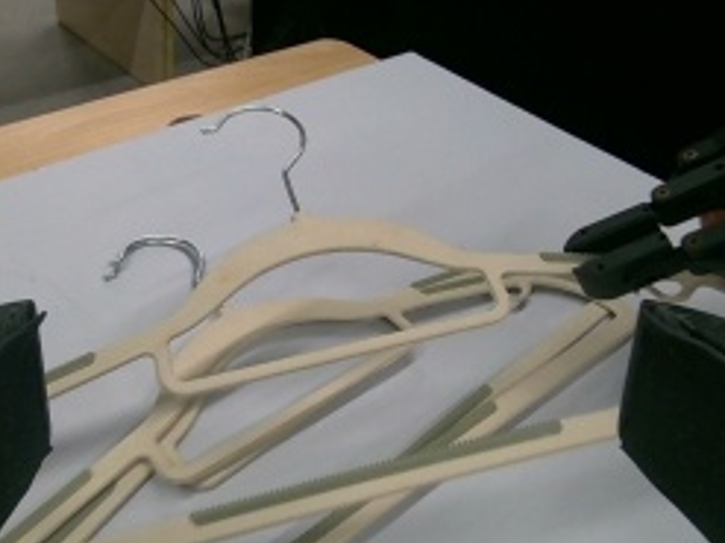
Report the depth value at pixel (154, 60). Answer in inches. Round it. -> 64in
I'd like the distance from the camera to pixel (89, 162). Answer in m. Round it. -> 0.41m
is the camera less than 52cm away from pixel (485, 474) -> yes
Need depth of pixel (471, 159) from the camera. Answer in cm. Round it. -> 51cm
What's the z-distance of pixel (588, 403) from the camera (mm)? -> 346mm
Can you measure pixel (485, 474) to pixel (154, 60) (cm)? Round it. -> 161cm
